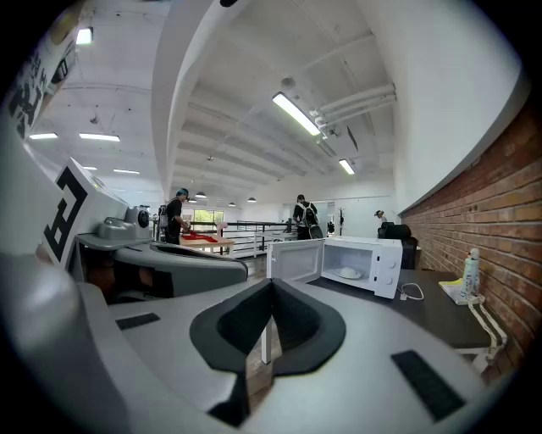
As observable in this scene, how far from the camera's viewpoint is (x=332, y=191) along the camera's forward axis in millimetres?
5097

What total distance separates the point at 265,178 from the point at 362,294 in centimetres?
586.9

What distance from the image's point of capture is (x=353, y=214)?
4.434 m

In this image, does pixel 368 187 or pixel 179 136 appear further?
pixel 368 187

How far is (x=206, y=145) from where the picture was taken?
141.14 inches

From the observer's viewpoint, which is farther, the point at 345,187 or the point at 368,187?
the point at 345,187

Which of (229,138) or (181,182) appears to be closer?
(229,138)

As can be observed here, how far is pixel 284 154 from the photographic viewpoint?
14.356 feet

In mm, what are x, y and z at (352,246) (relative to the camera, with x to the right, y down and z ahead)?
(426, 162, 611)

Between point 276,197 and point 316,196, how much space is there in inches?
70.73

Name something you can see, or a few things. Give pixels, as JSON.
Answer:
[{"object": "black metal railing", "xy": [246, 227]}]

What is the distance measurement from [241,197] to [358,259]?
218.12 inches

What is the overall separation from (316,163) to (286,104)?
3.347m

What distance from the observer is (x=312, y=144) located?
3561 mm

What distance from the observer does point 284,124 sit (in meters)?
2.743

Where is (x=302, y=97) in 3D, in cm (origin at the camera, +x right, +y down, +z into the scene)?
(50.1, -199.3, 167.5)

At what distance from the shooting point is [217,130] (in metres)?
3.010

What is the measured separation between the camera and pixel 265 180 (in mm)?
5920
